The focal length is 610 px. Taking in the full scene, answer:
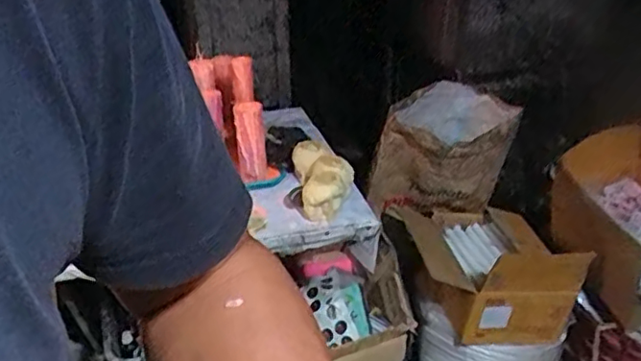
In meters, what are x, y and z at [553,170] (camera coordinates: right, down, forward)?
(0.683, -0.030, 1.782)

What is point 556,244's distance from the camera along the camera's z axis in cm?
182.8

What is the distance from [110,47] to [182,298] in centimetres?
17.8

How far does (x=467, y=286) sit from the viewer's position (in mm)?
1383

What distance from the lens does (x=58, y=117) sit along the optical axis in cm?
19.7

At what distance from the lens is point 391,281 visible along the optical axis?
59.82 inches

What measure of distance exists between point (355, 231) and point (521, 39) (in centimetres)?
90.5

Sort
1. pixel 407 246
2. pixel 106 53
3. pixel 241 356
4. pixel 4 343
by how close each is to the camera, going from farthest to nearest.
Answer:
pixel 407 246, pixel 241 356, pixel 106 53, pixel 4 343

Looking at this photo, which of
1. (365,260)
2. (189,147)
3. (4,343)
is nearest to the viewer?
(4,343)

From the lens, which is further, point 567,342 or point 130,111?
point 567,342

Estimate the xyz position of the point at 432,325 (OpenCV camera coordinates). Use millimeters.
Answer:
(280, 364, 1519)

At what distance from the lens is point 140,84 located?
230mm

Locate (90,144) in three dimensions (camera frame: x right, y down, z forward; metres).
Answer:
(-0.083, -0.013, 0.220)

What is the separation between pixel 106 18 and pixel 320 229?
35.93 inches

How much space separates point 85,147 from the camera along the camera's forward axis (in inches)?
8.56

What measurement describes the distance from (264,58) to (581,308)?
40.94 inches

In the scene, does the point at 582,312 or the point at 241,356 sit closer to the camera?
the point at 241,356

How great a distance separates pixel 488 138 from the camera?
159.2cm

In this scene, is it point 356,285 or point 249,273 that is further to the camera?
point 356,285

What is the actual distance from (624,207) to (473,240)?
0.459 meters

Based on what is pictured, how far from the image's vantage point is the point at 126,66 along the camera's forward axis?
0.220m

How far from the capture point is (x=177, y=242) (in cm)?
28.1

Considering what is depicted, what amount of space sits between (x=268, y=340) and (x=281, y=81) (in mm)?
1355
